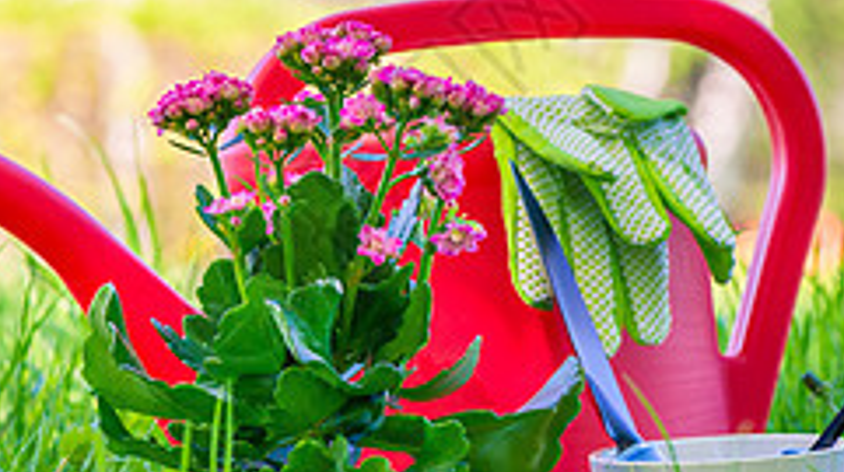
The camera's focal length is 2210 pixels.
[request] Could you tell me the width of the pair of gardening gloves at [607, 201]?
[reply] About 11.0 cm.
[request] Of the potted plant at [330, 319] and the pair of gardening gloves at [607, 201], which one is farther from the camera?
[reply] The pair of gardening gloves.
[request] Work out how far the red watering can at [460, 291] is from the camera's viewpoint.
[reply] About 116.3 cm.
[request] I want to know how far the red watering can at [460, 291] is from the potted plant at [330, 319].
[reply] About 18.2 cm.
